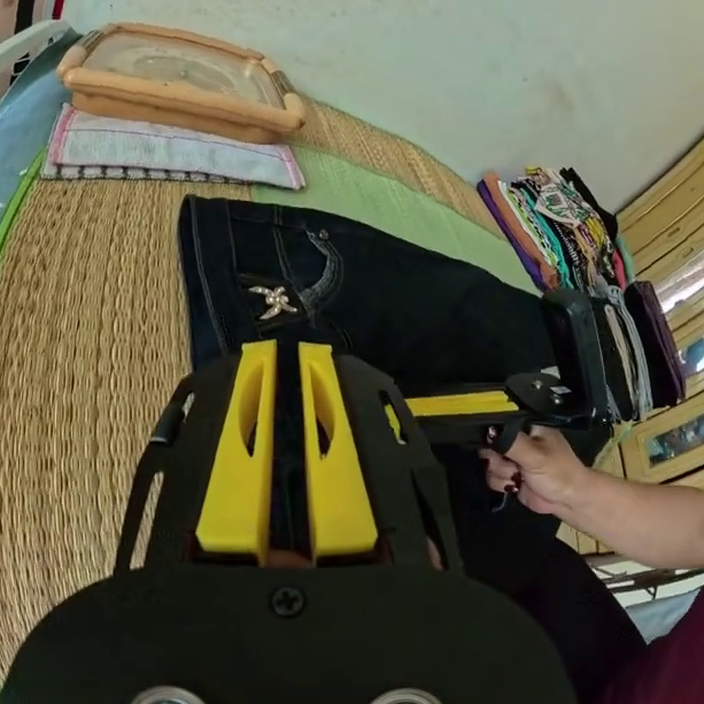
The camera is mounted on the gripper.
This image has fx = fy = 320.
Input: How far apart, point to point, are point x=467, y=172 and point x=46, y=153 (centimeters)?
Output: Best guess: 143.7 cm.
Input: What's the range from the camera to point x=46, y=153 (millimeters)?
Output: Approximately 244 mm.
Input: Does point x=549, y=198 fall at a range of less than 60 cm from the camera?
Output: no
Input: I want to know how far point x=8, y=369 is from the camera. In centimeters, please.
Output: It's roughly 16.7 cm from the lens.
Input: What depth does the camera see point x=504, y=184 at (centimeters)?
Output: Its depth is about 123.1 cm.
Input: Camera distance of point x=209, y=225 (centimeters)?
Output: 32.9 cm from the camera.
